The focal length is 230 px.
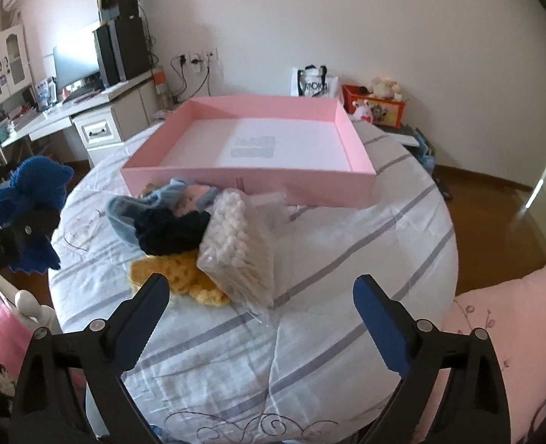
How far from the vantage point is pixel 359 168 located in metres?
0.263

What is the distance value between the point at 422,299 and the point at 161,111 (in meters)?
1.487

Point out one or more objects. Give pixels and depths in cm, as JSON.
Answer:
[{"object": "light-blue knit", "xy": [123, 209], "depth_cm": 16.4}, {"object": "round desk", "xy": [338, 255], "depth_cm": 20.4}, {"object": "navy knit", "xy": [172, 232], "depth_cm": 15.6}, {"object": "yellow knit", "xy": [184, 274], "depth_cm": 16.0}, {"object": "pink tray", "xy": [247, 179], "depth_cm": 22.8}]

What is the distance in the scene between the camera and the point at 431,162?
1.153 metres

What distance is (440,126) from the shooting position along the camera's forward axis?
1.292 metres

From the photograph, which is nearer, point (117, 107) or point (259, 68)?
point (117, 107)

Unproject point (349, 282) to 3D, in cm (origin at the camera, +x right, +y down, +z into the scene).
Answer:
(6.5, 5.2, 18.5)

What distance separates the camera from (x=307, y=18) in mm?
906

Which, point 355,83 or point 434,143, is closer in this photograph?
point 355,83

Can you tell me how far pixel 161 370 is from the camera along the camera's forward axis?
132mm

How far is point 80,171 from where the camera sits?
1628 mm

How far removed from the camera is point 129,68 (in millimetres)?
867

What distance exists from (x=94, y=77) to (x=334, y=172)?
176.0 centimetres

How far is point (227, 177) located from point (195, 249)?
8.9 centimetres

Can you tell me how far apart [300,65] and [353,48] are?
1.123ft

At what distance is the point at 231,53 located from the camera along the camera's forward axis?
1.072 m

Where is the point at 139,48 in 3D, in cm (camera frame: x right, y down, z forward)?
(-74.6, -98.1, 88.3)

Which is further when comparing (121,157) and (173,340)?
(121,157)
